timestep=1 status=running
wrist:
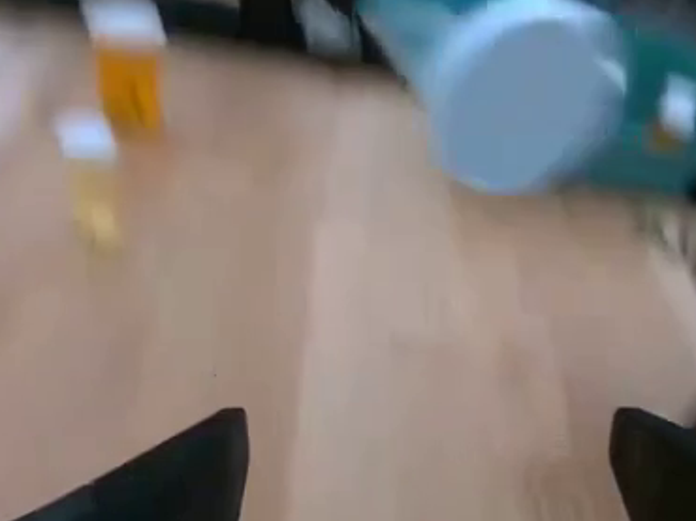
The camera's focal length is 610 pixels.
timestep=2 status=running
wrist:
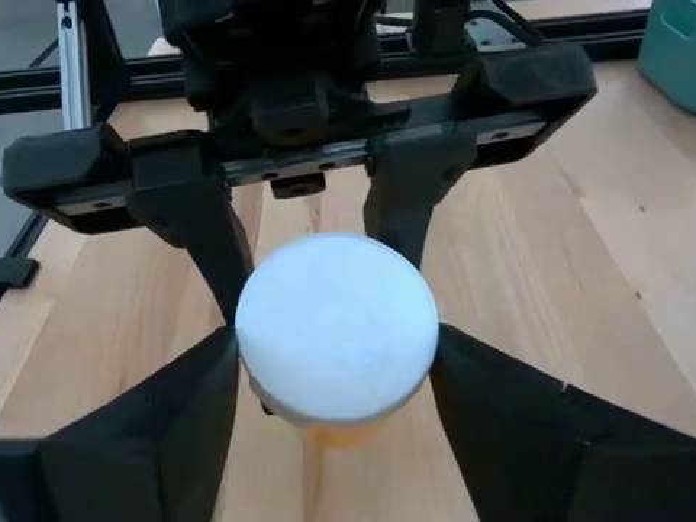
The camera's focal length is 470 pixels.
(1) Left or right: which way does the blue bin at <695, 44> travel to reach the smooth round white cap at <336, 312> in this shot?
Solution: Left.
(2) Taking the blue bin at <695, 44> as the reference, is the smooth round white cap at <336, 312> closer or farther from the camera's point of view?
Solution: Closer.
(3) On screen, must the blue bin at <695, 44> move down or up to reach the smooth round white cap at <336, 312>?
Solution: Down.
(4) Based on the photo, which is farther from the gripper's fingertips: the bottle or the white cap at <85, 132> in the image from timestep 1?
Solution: The bottle.
